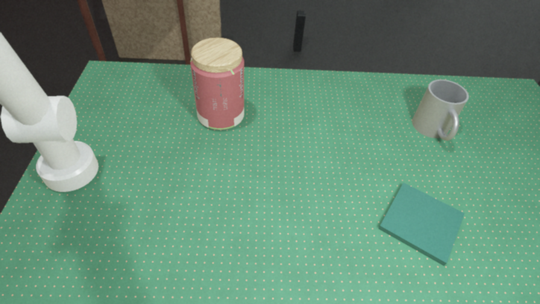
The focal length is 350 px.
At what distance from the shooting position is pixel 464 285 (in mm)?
463

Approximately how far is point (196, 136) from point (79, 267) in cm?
26.4

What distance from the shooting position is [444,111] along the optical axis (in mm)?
598

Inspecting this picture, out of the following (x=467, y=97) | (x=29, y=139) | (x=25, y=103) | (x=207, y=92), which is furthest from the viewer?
(x=467, y=97)

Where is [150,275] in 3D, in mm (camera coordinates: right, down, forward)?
(-152, 157, 448)

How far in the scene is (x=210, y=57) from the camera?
538mm

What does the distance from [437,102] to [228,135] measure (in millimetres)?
360

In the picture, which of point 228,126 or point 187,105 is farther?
point 187,105

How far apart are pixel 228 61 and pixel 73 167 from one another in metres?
0.27

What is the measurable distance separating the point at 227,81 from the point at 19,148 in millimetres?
1266

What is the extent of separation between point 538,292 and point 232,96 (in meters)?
0.51

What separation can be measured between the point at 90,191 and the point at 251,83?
14.13 inches

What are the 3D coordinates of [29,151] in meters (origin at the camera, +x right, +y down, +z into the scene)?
(-0.950, -0.004, 1.396)

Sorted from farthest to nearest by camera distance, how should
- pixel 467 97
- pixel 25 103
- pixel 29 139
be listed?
pixel 467 97 > pixel 29 139 > pixel 25 103

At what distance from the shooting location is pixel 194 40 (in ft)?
5.79

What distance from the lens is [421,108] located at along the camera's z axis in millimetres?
631

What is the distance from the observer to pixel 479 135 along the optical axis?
2.147 feet

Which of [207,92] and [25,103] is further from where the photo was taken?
[207,92]

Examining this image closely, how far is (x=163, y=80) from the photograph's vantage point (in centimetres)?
71.2

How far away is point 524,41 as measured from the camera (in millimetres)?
2177

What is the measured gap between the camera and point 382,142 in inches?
24.74

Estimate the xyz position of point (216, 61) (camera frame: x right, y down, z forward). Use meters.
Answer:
(-0.081, -0.136, 0.531)

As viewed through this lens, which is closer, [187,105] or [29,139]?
[29,139]
